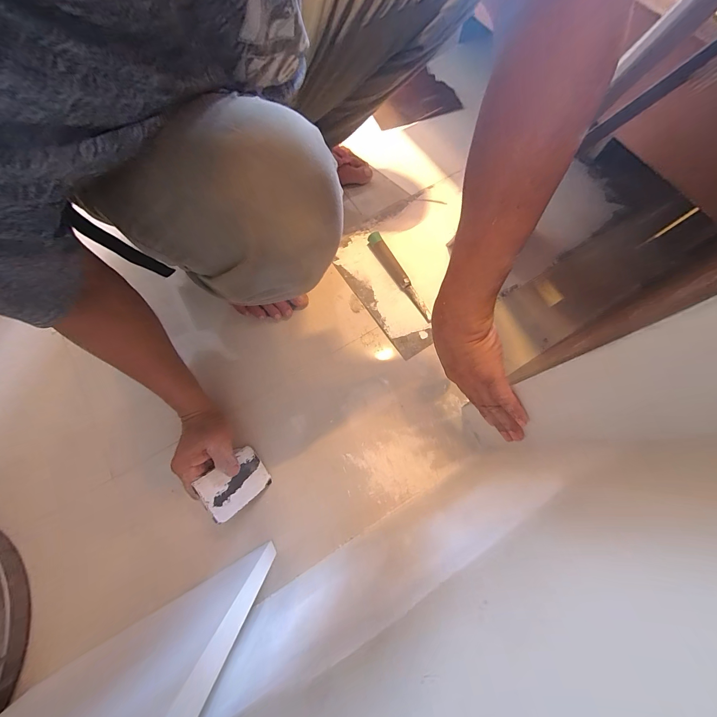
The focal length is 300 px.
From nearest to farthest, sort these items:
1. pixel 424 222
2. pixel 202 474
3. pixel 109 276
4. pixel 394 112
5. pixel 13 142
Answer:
pixel 13 142 → pixel 109 276 → pixel 202 474 → pixel 424 222 → pixel 394 112

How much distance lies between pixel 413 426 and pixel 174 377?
0.36 metres

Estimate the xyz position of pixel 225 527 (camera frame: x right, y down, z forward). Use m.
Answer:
(-0.194, 0.246, 0.441)

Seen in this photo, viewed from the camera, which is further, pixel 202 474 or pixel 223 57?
pixel 202 474

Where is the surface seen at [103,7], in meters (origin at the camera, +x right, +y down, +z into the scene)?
(-0.125, -0.173, 0.149)

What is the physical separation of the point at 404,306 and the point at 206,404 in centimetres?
36.5

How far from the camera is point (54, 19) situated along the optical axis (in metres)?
0.14

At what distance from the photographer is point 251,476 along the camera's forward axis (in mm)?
444

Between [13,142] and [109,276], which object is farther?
[109,276]

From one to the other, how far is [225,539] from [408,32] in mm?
714

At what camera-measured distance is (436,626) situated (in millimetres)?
200

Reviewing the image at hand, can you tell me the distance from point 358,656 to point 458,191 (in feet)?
2.43

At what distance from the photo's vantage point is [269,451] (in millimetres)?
472

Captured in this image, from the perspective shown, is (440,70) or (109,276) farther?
(440,70)

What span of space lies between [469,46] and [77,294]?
91.7 cm

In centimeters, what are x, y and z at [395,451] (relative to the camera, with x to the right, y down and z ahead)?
(5.8, 14.7, 47.9)

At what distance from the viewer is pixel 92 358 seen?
1.606ft

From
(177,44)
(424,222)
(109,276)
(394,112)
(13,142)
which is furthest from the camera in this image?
(394,112)

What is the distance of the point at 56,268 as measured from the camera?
0.892 ft

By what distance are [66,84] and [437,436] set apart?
510 mm

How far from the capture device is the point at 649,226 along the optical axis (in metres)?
0.63

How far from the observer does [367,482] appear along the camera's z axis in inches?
18.24

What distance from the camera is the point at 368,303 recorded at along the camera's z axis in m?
0.56
